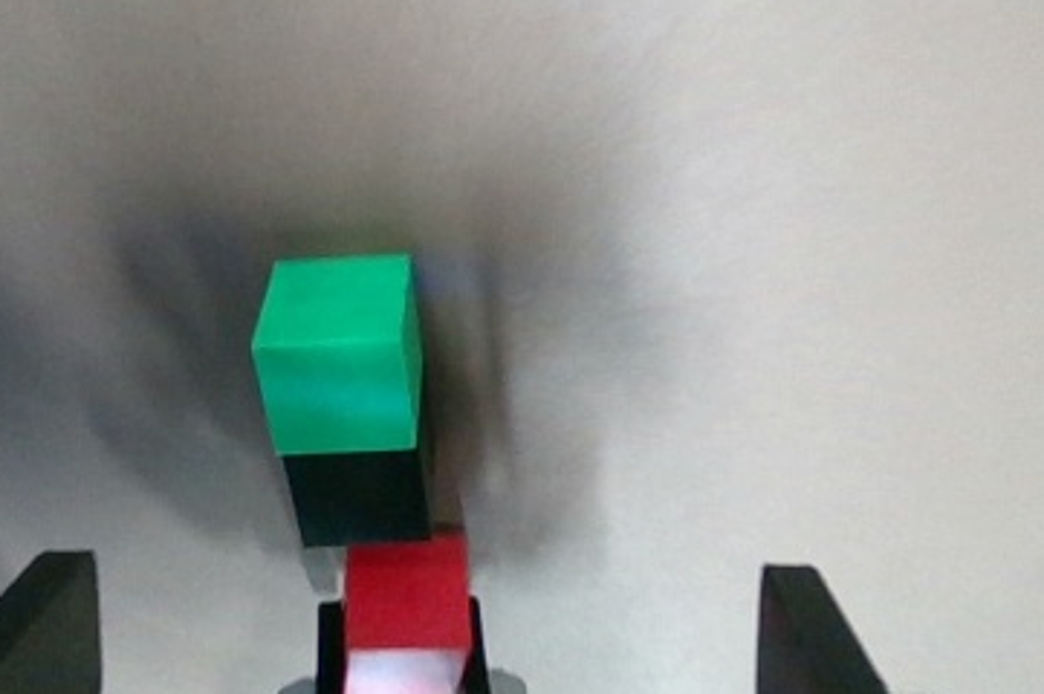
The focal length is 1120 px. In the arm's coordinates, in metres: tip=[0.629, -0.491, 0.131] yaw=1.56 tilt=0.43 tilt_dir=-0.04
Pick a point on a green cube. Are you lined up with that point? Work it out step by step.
Green cube: at (334, 333)
Spot straight below the gripper: (458, 238)
Gap right in the image ≈ -0.025 m
Gap up in the image ≈ -0.004 m
Image right, in the arm's axes = (cos(yaw), sin(yaw)) = (cos(1.56), sin(1.56)) = (0.011, 1.000)
Image up, in the arm's axes = (-sin(yaw), cos(yaw)) = (-1.000, 0.011)
Move = gap right · image right + gap up · image up = -0.025 · (0.011, 1.000) + (-0.004) · (-1.000, 0.011) = (0.004, -0.025) m
Goal = tip + move = (0.629, -0.491) + (0.004, -0.025) = (0.633, -0.516) m
Length of the move = √(0.004² + (-0.025)²) = 0.025 m
Lined up (within 0.02 m)? 0.025 ≥ 0.02, so no
